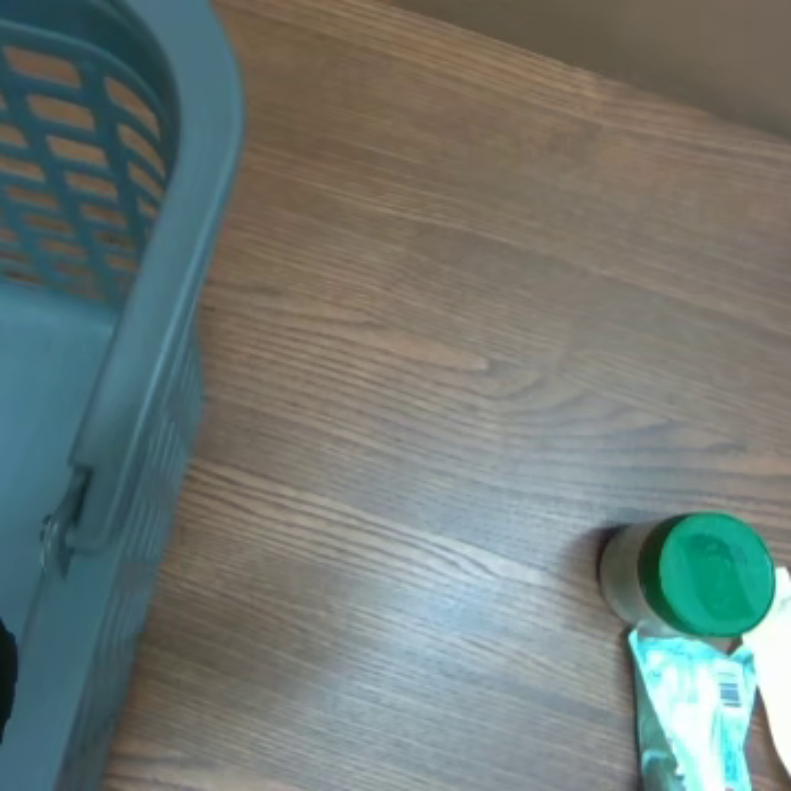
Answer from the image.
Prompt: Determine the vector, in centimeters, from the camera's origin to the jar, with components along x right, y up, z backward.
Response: (15.5, -8.8, -37.6)

